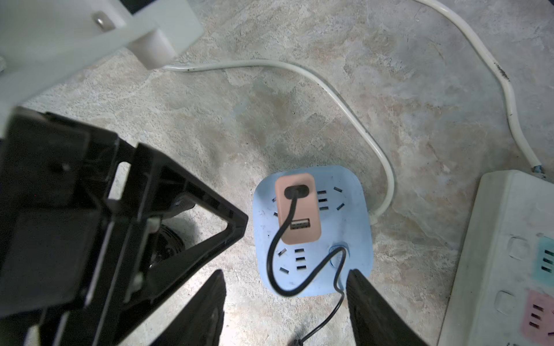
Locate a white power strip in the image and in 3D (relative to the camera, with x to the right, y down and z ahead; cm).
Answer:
(494, 239), at (17.6, 5.3, 16.1)

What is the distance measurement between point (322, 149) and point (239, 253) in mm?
125

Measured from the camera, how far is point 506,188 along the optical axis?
6.53 inches

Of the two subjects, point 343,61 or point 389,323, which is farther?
point 343,61

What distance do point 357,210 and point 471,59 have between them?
21.3 centimetres

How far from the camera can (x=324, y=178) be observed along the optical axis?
16.6 cm

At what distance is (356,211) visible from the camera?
163mm

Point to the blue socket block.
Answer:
(340,222)

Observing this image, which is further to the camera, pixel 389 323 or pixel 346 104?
pixel 346 104

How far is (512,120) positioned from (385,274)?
0.654 feet

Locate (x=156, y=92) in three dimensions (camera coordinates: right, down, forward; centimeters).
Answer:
(-13.4, -7.9, 20.9)

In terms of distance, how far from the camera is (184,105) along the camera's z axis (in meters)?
0.206

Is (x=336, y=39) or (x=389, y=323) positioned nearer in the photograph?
(x=389, y=323)

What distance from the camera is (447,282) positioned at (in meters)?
0.182

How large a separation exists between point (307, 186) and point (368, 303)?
6.0cm

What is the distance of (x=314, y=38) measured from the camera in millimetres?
222

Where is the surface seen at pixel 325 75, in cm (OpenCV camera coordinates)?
(4.8, -9.8, 21.5)

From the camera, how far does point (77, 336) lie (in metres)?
0.055

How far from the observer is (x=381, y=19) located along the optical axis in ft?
0.735

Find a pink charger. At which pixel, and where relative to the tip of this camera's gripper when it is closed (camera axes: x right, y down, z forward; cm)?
[299,211], offset (1.0, -2.8, 2.2)
